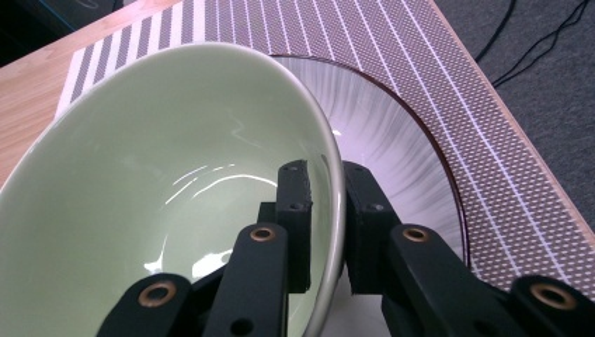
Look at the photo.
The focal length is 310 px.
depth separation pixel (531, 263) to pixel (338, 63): 0.030 m
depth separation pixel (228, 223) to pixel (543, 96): 0.644 m
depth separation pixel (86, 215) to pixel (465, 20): 0.854 m
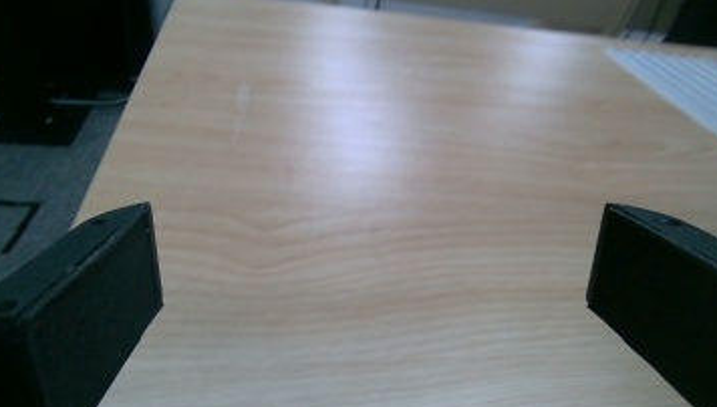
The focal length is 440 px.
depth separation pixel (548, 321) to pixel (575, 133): 0.148 m
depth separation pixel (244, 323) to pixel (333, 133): 0.115 m
